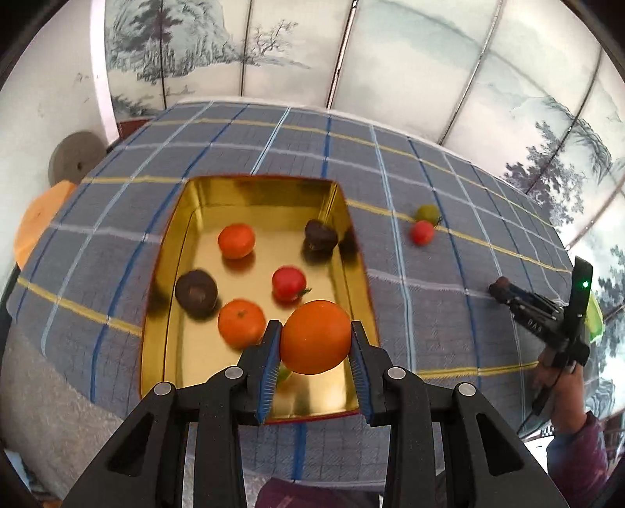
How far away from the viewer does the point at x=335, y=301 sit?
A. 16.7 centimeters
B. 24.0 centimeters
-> B
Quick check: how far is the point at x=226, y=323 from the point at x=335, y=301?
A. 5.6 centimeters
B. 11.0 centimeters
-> B
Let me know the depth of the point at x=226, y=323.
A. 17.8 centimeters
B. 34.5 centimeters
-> A
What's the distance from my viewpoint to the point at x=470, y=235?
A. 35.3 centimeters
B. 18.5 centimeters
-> A
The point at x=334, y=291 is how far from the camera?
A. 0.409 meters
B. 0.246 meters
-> B
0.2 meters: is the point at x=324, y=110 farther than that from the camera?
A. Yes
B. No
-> A
